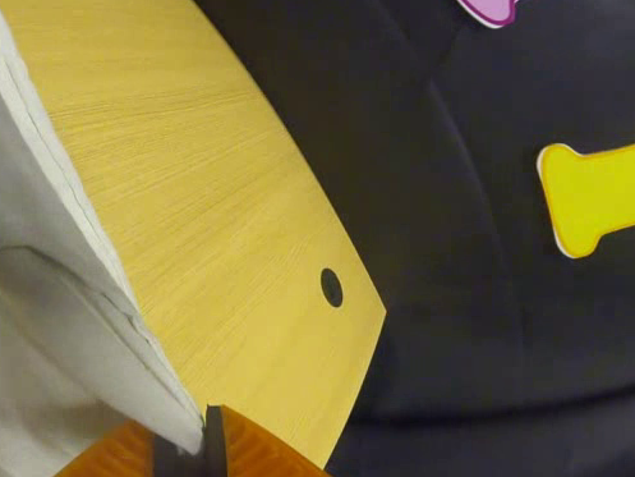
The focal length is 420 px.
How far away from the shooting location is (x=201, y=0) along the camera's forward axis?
535 millimetres

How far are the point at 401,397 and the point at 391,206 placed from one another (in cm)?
36.4

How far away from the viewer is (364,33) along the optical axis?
1.585 feet

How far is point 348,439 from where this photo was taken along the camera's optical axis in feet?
2.069

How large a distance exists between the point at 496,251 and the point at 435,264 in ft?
0.360

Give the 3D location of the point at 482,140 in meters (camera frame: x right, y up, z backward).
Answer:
(0.230, 0.142, -0.509)

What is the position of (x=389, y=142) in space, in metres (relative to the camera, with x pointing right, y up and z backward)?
(0.110, 0.153, -0.575)

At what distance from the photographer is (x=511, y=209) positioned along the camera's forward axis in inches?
21.33

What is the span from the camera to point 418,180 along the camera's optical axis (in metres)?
0.590

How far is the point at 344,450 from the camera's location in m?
0.612

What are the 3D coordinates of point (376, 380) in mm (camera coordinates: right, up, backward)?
(119, -280, -690)

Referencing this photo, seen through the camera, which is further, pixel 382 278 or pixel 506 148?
pixel 382 278

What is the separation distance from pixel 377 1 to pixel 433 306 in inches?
21.36

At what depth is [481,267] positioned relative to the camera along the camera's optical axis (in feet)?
2.017

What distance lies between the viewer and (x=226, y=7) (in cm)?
52.6

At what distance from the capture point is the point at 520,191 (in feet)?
1.708

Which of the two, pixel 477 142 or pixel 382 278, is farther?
pixel 382 278

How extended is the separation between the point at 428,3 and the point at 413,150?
0.232 m

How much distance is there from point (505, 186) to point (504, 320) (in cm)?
25.1

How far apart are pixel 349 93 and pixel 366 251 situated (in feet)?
0.982

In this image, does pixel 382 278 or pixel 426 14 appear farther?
pixel 382 278
